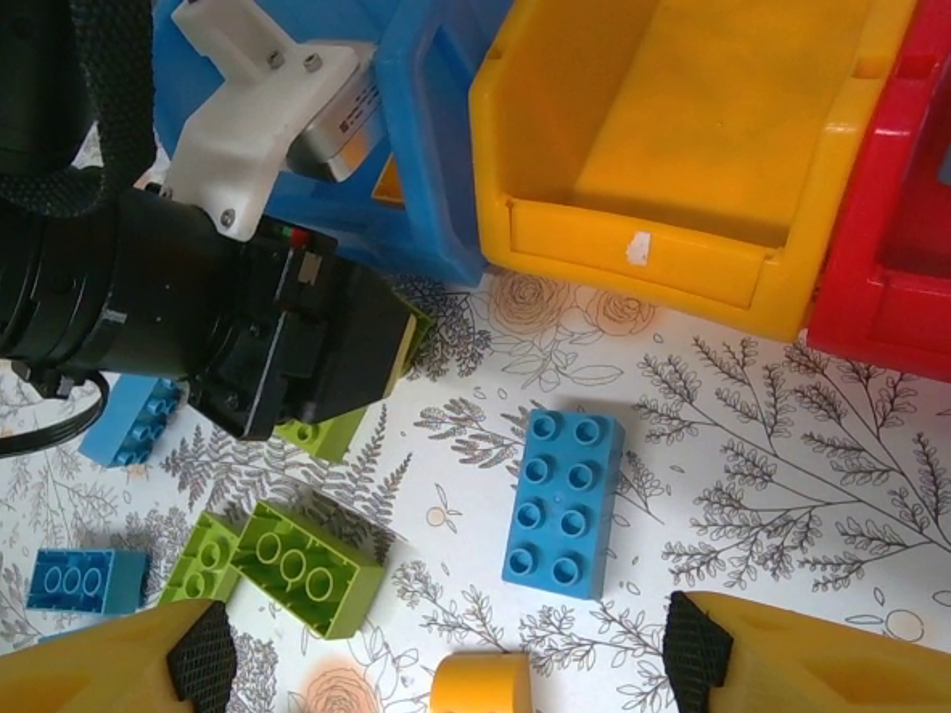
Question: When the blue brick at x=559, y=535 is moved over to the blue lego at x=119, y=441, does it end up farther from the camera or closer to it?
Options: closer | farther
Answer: farther

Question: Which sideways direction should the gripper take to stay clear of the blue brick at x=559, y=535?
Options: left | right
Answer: left

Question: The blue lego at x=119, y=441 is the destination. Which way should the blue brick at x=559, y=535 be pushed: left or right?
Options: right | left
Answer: left

